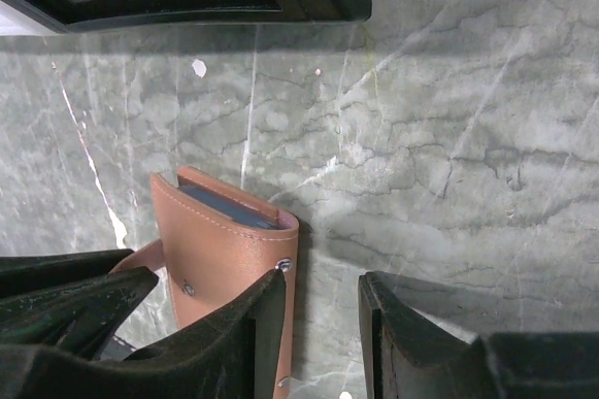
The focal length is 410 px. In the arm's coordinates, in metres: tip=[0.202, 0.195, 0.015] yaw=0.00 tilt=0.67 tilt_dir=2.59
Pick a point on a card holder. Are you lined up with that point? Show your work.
Card holder: pixel (213, 256)
Where the gripper would land if it went straight down: (342, 264)
Error right in the image ≈ -0.050 m
Error up in the image ≈ -0.004 m
Image right, in the arm's axes = (cos(yaw), sin(yaw)) = (cos(0.00), sin(0.00)) = (1.000, 0.000)
Image up, in the arm's axes = (-sin(yaw), cos(yaw)) = (0.000, 1.000)
Move = error right × image right + error up × image up = -0.050 × (1.000, 0.000) + (-0.004) × (0.000, 1.000) = (-0.050, -0.004) m
New position = tip + move = (0.202, 0.195) + (-0.050, -0.004) = (0.152, 0.191) m
Distance to move = √((-0.050)² + (-0.004)²) = 0.050 m
Lined up (within 0.02 m)? 0.050 ≥ 0.02, so no
